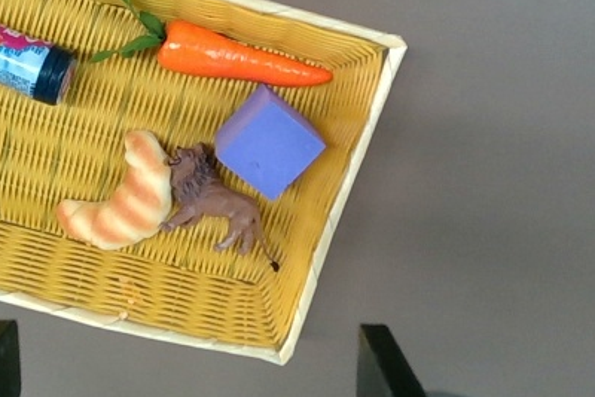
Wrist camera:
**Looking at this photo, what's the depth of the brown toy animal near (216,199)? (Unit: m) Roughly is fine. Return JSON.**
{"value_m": 0.49}

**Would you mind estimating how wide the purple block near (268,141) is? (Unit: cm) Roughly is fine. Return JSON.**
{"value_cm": 7}

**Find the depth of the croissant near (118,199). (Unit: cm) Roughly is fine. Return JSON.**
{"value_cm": 49}

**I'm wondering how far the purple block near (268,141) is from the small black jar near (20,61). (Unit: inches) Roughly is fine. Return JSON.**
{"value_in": 8}

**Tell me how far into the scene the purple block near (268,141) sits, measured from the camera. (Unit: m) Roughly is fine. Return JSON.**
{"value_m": 0.44}

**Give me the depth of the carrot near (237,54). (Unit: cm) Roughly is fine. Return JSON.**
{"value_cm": 46}

